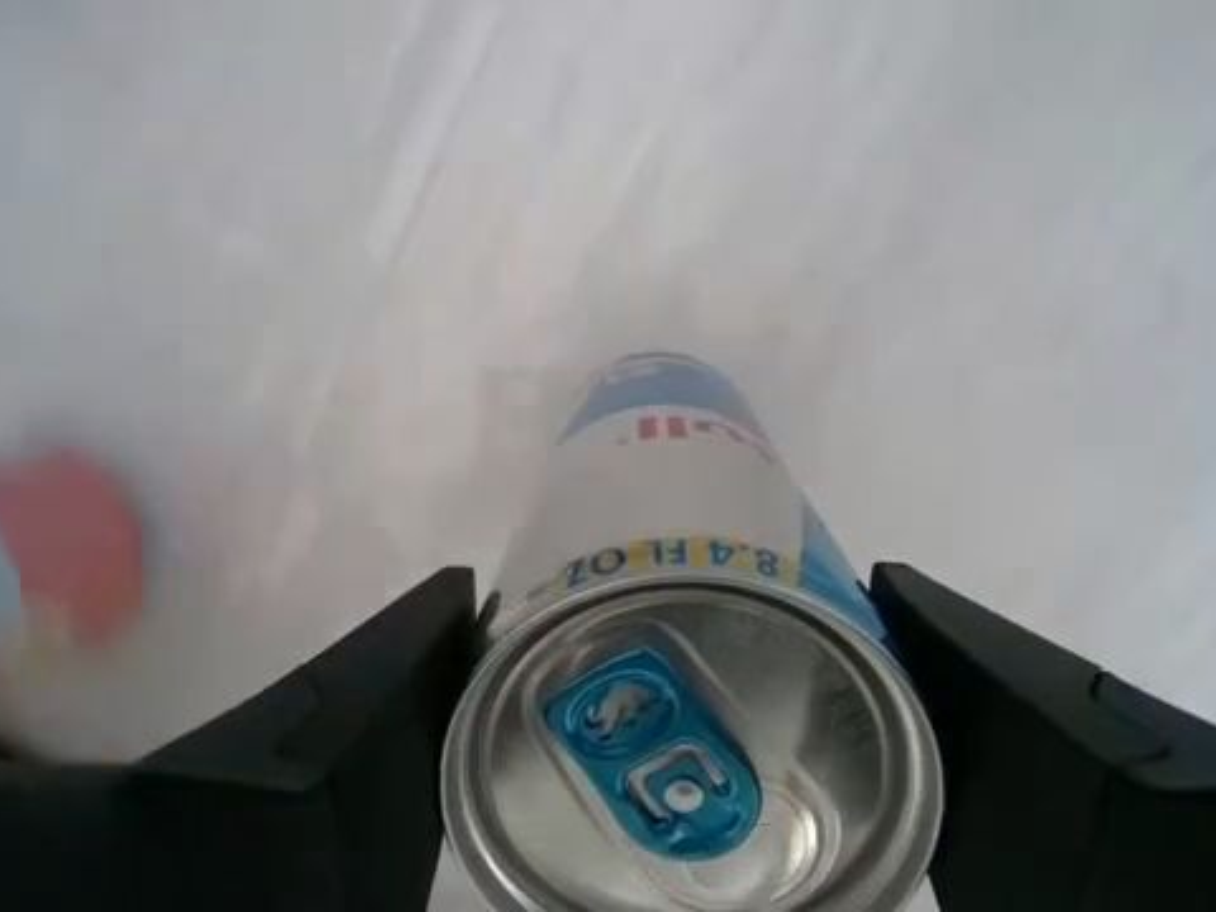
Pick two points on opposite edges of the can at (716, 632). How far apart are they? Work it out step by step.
Physical size: about 3.8 cm
Opposite edges: (485, 632), (885, 632)
Size in pixels = 885 - 485 = 400 px
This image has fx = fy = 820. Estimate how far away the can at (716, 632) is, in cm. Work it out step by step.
Depth = focal length * physical size / size in pixels = 820 * 3.8 / 400 = 7.8 cm
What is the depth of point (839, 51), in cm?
20.8
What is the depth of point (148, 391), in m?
0.241
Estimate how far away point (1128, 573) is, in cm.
22.6
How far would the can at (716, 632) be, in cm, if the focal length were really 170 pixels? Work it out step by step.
Depth = focal length * physical size / size in pixels = 170 * 3.8 / 400 = 1.6 cm
